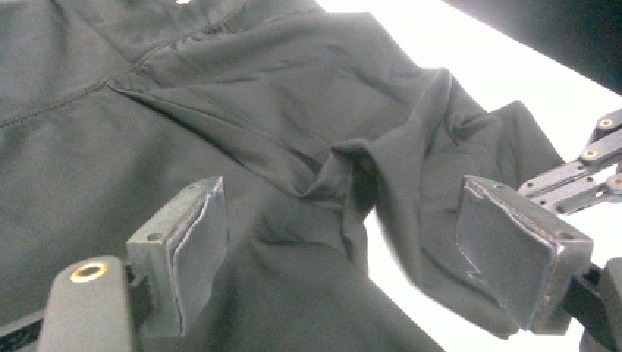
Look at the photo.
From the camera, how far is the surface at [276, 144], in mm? approximately 196 mm
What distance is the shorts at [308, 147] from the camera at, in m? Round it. approximately 0.20 m
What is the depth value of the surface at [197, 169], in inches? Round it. approximately 7 in
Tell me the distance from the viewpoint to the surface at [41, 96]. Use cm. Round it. approximately 18 cm
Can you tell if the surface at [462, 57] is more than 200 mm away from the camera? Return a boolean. true
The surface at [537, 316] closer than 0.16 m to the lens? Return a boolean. true
